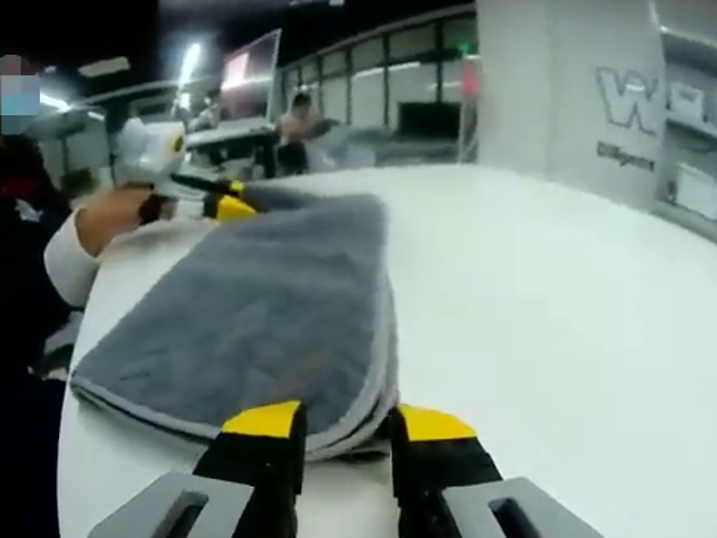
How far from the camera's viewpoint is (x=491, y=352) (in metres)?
0.190

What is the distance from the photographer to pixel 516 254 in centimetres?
33.5

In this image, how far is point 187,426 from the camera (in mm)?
115

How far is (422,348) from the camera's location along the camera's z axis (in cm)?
19.7

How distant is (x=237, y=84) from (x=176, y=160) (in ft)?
1.794

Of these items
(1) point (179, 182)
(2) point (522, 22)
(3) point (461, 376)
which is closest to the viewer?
(3) point (461, 376)

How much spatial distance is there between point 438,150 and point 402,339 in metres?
2.604

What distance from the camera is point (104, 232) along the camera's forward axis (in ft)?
0.983

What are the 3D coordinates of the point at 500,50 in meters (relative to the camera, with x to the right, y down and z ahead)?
(1.362, -2.001, 2.168)

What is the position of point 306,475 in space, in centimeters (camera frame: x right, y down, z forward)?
(-2.1, 9.0, 11.4)

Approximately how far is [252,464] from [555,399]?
0.547 feet

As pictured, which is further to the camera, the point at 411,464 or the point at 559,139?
the point at 559,139

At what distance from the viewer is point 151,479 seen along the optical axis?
9.7 centimetres

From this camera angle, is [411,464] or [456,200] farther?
[456,200]

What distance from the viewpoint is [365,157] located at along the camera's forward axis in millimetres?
2212

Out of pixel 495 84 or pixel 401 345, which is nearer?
pixel 401 345

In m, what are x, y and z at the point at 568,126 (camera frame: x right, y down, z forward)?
(1.872, -1.226, 2.088)

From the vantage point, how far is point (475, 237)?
0.383m

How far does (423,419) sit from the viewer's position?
9.3 centimetres

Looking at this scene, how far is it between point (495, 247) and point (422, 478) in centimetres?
33.4

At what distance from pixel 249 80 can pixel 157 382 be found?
2.493 feet

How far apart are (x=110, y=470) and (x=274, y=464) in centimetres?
11.0

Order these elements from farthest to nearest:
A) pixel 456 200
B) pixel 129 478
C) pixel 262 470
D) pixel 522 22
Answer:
1. pixel 522 22
2. pixel 456 200
3. pixel 129 478
4. pixel 262 470
